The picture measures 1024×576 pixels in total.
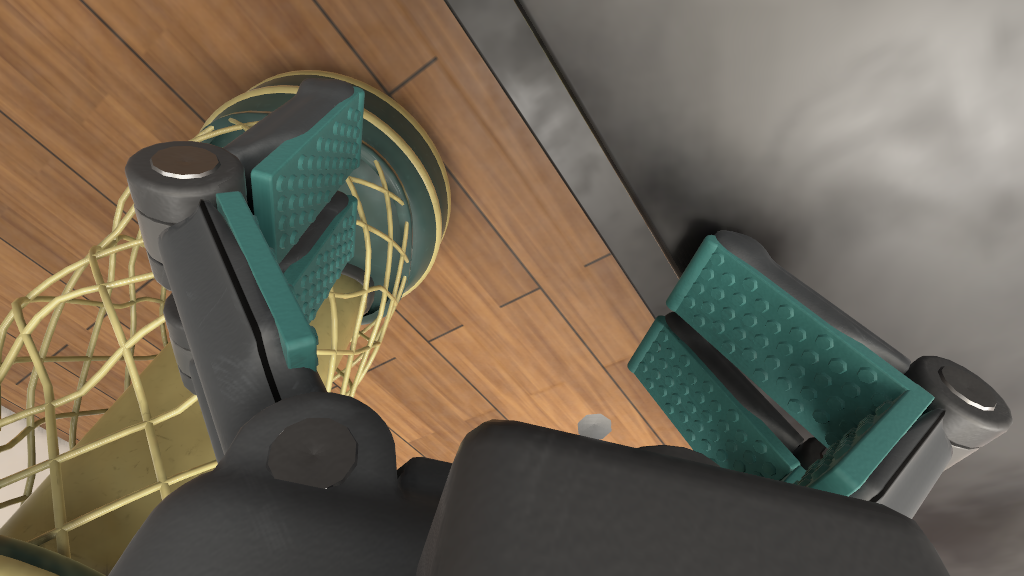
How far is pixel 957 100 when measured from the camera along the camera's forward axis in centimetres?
9.2

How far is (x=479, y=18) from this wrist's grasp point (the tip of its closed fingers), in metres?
0.115

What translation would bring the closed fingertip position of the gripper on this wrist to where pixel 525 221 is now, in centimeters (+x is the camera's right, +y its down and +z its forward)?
(2.6, -15.8, 114.7)

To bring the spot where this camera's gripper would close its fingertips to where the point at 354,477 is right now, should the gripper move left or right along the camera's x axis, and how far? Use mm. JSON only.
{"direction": "left", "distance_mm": 24}

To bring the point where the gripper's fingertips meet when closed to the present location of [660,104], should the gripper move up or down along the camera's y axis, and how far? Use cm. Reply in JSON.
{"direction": "up", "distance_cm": 2.2}

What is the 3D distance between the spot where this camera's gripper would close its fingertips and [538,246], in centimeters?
119.5

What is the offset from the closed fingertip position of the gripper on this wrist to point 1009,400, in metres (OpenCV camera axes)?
(0.127, 0.044, 0.001)

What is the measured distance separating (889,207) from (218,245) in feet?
0.413

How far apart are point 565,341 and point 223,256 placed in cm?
148.1

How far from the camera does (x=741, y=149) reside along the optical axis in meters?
0.101

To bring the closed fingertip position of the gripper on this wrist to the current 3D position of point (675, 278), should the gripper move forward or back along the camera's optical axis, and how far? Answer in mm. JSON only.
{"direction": "forward", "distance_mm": 130}

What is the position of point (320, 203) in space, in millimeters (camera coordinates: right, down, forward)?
(-41, -18, 107)

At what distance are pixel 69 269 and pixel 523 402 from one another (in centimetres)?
128.8

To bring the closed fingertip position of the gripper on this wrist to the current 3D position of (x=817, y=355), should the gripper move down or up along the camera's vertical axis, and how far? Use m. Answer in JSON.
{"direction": "down", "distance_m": 0.026}

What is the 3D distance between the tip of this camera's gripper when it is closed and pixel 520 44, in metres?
0.109

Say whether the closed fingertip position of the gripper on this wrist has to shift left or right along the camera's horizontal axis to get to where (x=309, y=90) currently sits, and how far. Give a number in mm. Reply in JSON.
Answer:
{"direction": "left", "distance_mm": 53}

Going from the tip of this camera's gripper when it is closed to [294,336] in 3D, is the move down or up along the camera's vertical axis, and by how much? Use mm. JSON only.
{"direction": "down", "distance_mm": 19}

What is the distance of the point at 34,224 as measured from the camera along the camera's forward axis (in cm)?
142.1

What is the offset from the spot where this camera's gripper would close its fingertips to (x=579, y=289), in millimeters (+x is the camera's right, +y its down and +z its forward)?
(181, 17, 1264)

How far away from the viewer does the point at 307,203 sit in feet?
0.334
